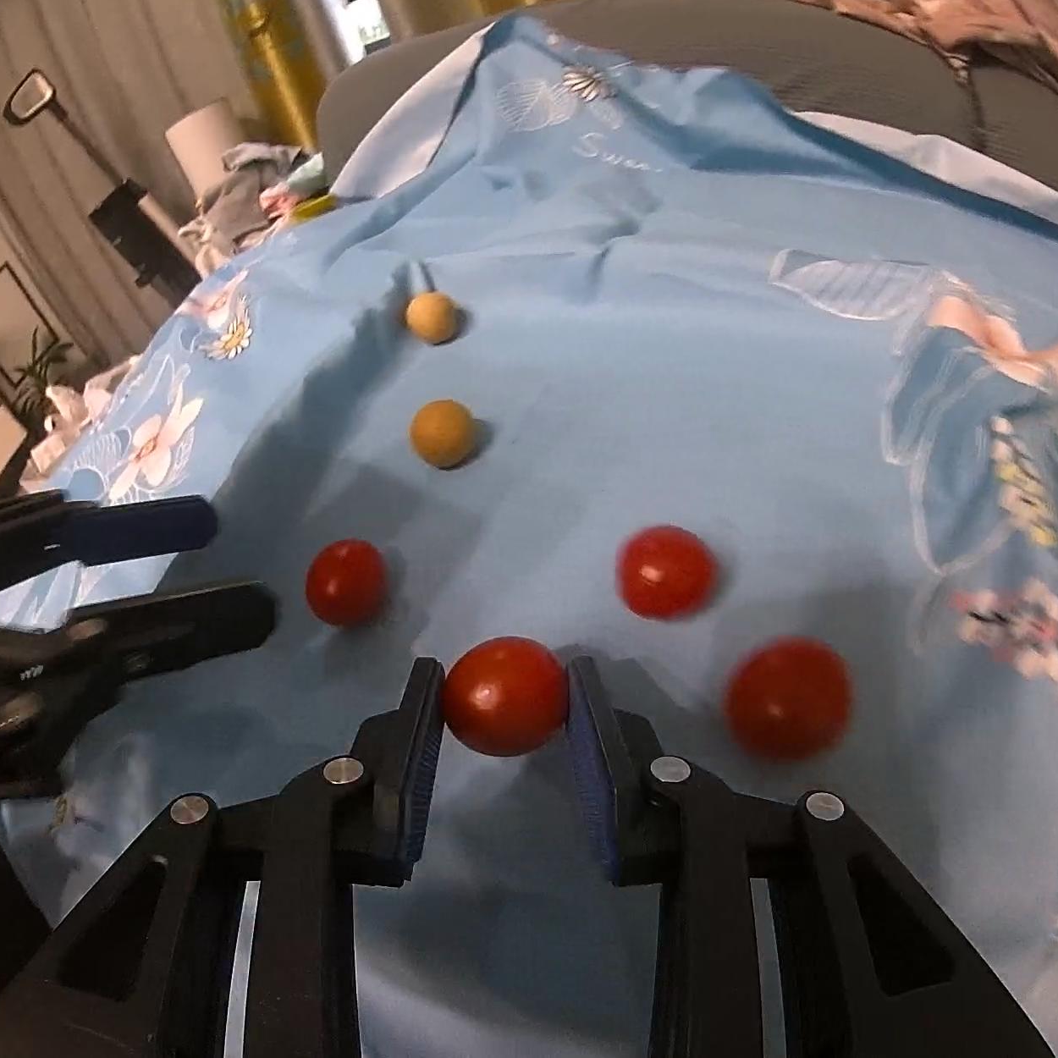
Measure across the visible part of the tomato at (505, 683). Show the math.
Real span: about 2.7 cm
Opposite edges: (505, 637), (505, 757)
Apparent span = 757 - 637 = 120 px
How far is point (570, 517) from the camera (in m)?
0.173
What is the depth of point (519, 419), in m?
0.208
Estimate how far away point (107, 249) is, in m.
1.172
